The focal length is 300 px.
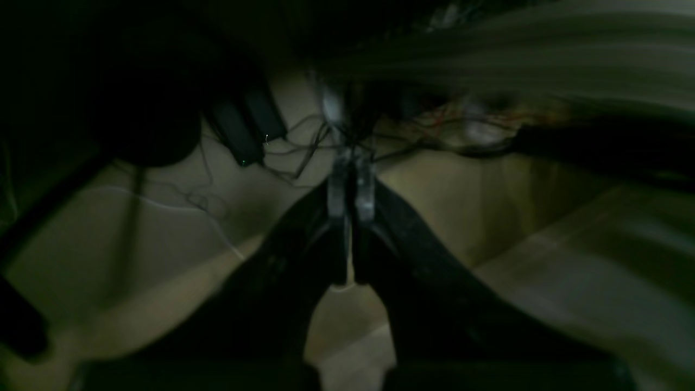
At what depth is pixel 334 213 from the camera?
3.41 inches
